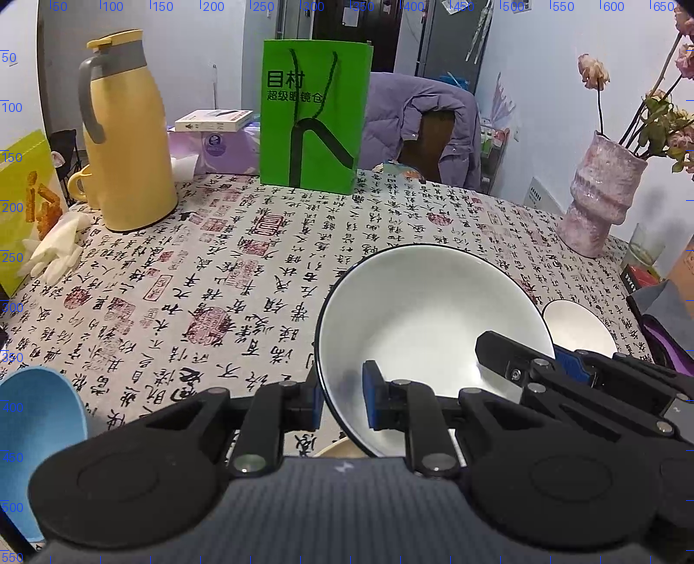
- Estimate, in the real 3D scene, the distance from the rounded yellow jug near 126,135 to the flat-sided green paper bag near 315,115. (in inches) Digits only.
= 11.3
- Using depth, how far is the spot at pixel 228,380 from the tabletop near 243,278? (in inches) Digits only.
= 5.6
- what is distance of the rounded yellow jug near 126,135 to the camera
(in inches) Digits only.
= 13.2
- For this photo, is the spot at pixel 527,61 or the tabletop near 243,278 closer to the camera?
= tabletop near 243,278
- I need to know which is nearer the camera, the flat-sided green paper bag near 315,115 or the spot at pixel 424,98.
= flat-sided green paper bag near 315,115
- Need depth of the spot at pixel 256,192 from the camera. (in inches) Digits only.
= 21.4
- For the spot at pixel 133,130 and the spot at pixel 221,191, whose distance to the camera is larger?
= spot at pixel 221,191
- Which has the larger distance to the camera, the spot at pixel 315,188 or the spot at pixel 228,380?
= spot at pixel 315,188
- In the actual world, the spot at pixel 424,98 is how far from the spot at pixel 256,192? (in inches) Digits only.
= 32.2
